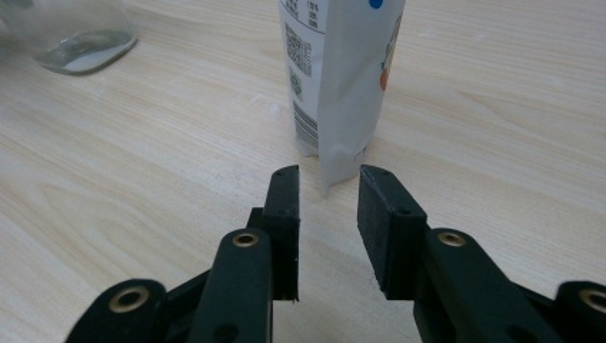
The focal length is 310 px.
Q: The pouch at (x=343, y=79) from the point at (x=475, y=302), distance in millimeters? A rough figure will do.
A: 88mm.
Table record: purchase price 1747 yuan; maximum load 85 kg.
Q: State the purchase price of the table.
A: 1747 yuan
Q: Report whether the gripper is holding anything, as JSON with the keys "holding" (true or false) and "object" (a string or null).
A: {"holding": false, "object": null}
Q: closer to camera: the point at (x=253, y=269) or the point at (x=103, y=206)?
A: The point at (x=253, y=269).
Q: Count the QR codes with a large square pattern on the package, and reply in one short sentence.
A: There is one large QR code on the package.
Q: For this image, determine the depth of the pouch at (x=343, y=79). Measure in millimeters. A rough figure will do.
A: 119mm.
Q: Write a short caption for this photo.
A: Gripper facing a white package on a table
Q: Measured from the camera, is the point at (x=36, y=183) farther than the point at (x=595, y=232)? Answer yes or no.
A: Yes.
